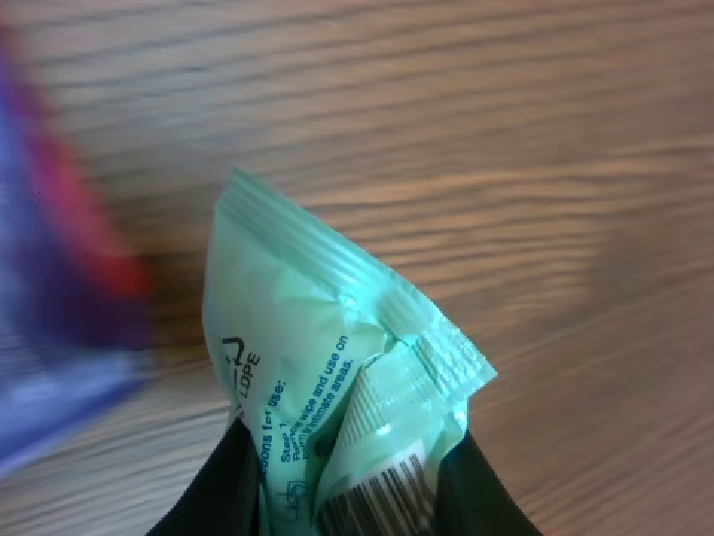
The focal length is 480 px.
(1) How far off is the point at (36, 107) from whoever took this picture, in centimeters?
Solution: Roughly 14.4 cm.
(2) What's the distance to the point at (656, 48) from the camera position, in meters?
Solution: I'd say 0.243 m.
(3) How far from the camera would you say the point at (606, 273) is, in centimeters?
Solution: Looks like 25.2 cm.
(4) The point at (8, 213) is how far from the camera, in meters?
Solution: It's 0.099 m away.
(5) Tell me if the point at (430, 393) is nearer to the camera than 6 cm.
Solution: Nope
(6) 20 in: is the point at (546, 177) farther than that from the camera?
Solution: Nope
